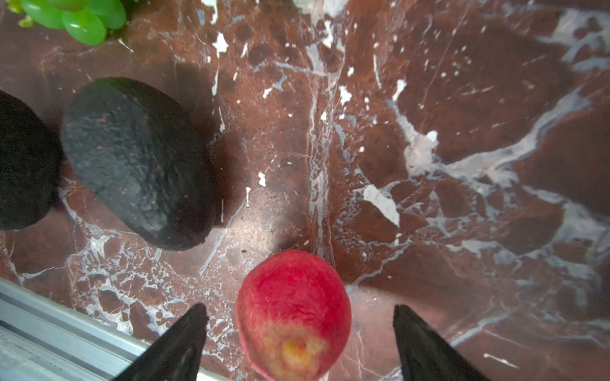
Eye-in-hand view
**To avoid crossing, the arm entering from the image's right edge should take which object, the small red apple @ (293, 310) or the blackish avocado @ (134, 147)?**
the small red apple

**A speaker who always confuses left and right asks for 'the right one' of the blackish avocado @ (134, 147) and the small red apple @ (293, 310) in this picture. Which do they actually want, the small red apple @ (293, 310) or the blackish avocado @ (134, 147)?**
the blackish avocado

